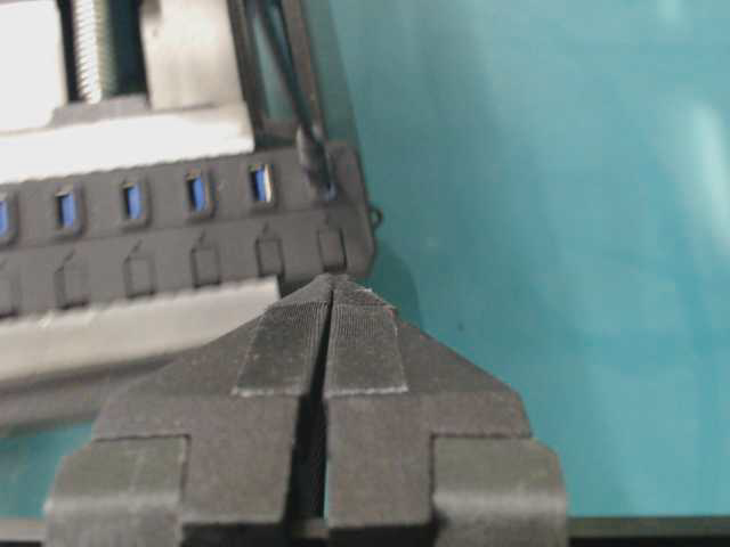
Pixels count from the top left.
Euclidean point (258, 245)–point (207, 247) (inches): 0.6
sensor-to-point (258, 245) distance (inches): 9.5
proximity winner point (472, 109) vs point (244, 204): point (244, 204)
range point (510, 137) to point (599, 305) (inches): 3.2
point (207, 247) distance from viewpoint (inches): 9.4
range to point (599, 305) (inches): 12.0
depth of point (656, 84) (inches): 13.0
